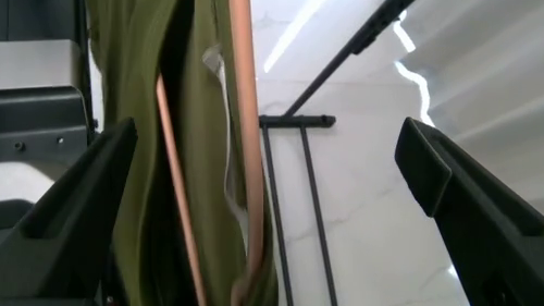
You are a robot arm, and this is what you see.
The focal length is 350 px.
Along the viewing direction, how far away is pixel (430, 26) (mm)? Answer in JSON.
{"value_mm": 1421}
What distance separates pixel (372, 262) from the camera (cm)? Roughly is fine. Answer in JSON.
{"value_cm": 120}
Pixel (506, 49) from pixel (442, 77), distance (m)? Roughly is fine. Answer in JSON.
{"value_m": 0.26}
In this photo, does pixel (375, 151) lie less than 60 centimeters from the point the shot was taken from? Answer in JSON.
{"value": false}
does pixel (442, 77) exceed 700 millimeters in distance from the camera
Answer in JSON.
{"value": true}
